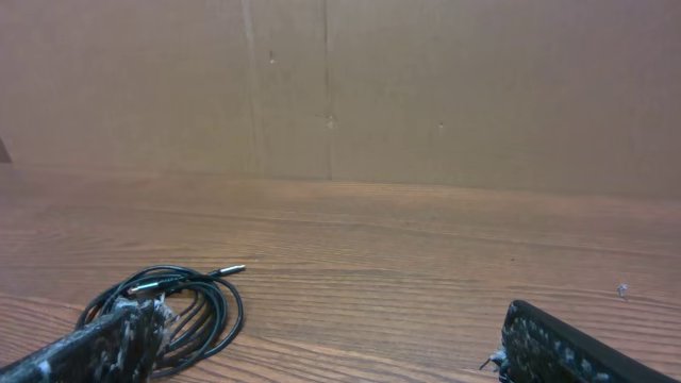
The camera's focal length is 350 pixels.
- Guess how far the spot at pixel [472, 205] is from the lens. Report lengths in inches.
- 21.0 inches, roughly.
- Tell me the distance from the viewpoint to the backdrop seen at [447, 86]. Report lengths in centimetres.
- About 54.3 centimetres.
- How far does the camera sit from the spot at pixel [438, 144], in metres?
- Depth: 0.580 metres.
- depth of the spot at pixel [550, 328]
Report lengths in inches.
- About 3.0 inches.
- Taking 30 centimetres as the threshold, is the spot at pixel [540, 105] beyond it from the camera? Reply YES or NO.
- YES
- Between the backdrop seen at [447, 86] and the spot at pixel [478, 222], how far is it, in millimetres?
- Best guess: 218 millimetres.
